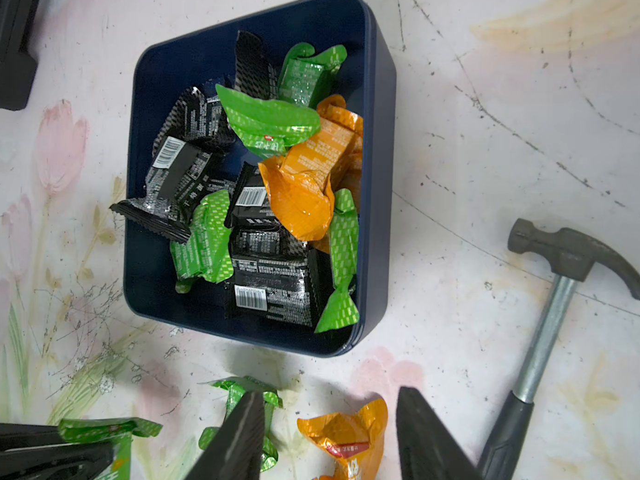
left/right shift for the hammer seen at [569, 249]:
122 mm to the right
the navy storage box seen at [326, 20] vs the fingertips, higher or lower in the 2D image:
higher
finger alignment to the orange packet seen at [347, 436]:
12 mm to the right / 107 mm down
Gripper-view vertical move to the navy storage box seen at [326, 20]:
up
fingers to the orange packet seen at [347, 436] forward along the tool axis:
58 mm
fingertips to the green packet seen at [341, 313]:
62 mm
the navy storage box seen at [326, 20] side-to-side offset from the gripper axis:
2 mm to the left
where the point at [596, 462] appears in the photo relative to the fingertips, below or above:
below
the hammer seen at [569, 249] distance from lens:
158 mm
